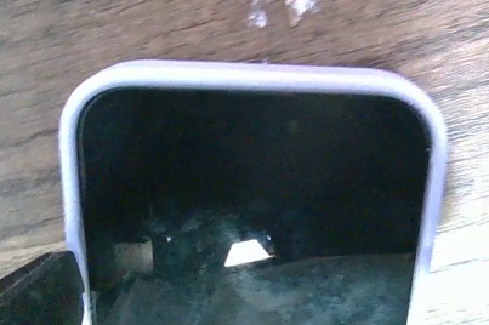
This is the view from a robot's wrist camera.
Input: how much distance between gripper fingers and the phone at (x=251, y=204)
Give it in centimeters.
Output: The gap is 1.6 cm.
